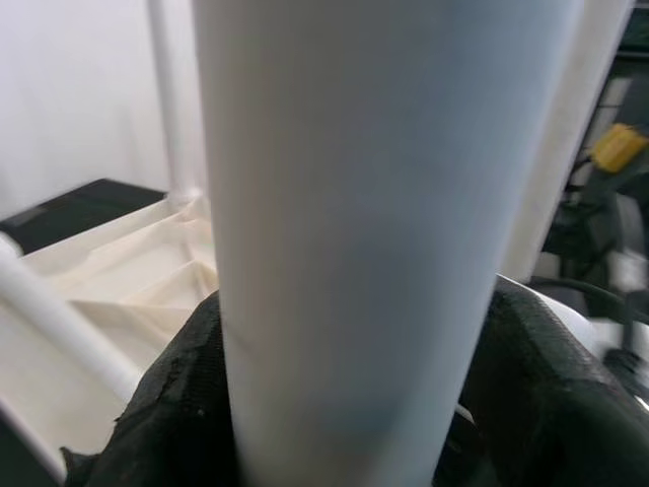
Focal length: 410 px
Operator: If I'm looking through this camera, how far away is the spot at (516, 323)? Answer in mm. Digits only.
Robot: 68
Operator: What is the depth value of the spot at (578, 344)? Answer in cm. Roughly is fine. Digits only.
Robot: 7
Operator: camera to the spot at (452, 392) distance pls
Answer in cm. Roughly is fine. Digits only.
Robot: 6
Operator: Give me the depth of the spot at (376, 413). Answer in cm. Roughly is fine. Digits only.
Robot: 6
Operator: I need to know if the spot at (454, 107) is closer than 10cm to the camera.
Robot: Yep
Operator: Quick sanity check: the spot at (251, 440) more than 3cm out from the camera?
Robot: Yep
